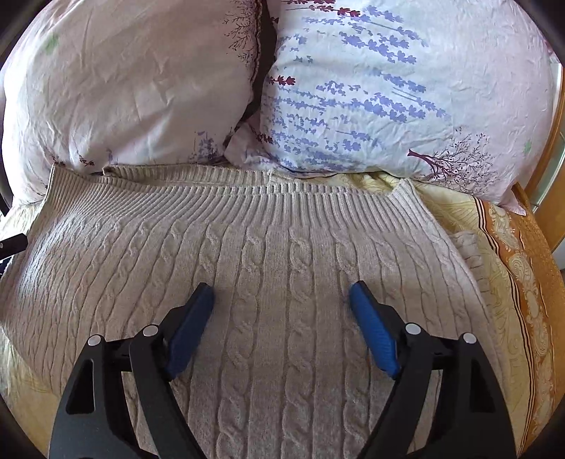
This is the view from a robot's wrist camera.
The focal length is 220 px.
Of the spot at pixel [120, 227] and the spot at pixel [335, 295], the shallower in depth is the spot at pixel [335, 295].
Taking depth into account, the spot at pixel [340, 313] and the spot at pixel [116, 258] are 5.5 inches apart.
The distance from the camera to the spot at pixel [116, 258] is 4.4 inches.
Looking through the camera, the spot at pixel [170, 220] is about 5.7 inches away.
